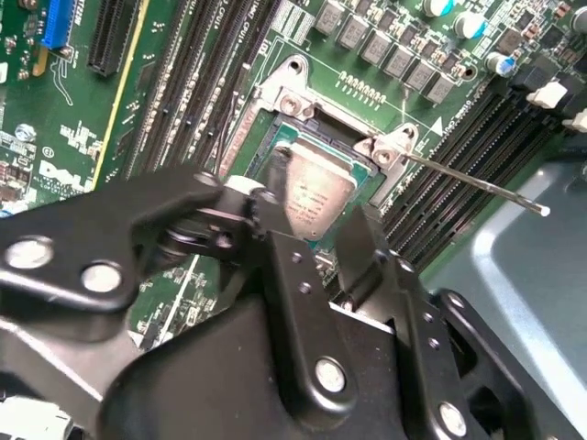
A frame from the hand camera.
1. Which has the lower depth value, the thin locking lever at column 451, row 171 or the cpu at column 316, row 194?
The thin locking lever
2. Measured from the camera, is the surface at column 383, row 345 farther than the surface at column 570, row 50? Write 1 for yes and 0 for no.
0
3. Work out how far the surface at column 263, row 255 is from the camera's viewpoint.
Around 8.9 cm
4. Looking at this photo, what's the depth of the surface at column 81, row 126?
Around 16.0 cm
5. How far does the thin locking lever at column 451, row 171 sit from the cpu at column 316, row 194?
Around 6.0 cm
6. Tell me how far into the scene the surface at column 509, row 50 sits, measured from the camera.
Around 13.7 cm
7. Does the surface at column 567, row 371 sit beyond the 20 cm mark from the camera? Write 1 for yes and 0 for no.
0
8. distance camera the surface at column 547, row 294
Around 14.4 cm
